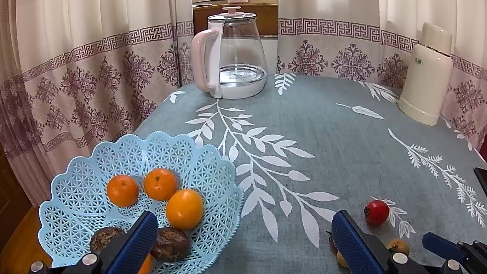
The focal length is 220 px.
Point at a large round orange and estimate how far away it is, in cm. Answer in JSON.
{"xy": [185, 207], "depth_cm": 20.3}
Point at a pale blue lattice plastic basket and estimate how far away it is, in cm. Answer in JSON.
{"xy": [79, 208], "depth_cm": 19.5}
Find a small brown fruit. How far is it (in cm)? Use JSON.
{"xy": [397, 245], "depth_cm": 16.4}
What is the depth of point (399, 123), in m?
0.385
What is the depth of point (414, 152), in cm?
30.5
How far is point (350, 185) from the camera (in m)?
0.264
